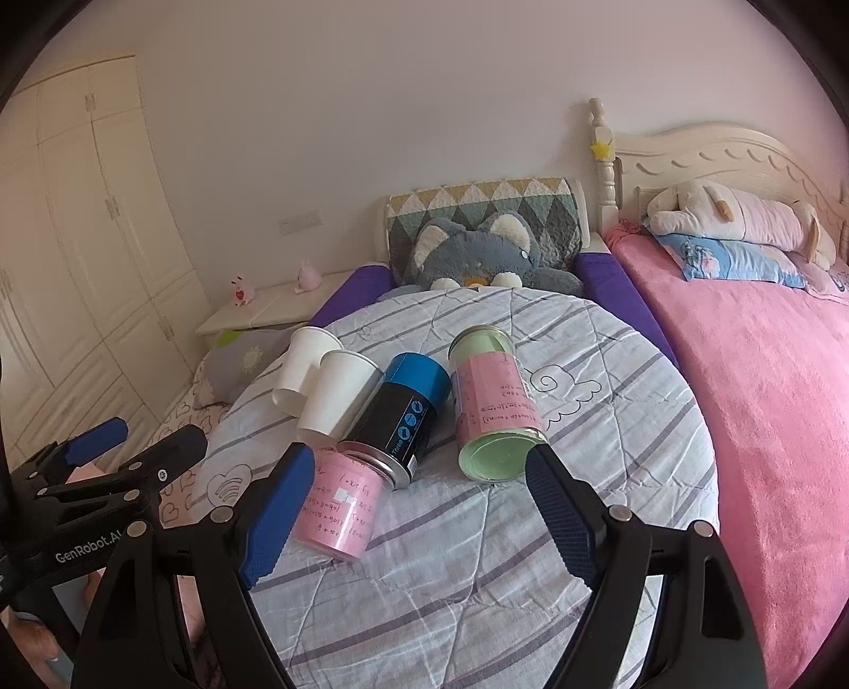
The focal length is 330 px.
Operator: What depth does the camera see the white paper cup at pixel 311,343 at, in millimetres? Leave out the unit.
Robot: 355
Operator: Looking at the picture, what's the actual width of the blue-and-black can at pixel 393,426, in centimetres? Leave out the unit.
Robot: 5.4
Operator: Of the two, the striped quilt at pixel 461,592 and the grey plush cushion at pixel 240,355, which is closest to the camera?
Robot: striped quilt
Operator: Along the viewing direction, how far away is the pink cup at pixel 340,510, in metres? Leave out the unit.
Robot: 0.193
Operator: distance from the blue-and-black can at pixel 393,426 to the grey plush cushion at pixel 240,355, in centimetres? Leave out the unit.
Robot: 111.8
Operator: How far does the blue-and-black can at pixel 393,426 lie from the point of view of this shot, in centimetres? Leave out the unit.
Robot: 23.9
